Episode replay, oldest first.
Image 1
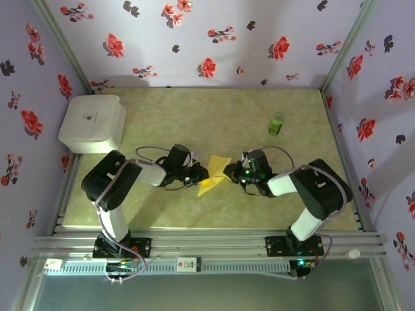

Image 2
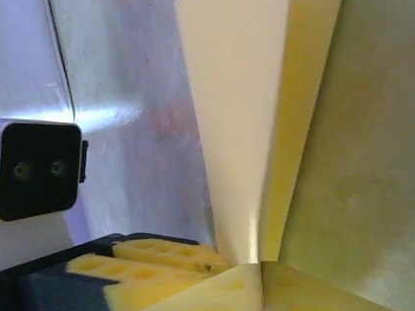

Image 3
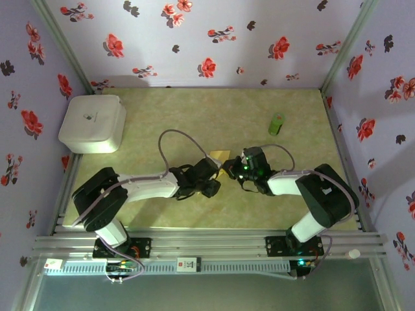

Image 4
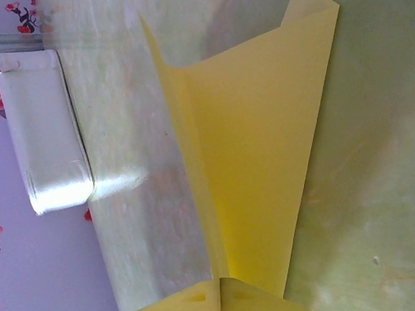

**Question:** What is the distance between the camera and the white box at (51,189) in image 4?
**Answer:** 488mm

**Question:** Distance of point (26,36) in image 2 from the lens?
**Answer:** 493mm

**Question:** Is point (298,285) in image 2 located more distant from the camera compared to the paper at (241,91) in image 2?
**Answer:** no

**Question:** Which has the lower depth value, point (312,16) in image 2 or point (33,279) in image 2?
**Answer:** point (312,16) in image 2

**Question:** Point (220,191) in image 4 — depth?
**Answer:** 159mm

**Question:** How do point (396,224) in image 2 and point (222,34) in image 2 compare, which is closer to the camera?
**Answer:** point (396,224) in image 2

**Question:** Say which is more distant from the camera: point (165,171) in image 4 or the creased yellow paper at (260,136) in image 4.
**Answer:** point (165,171) in image 4

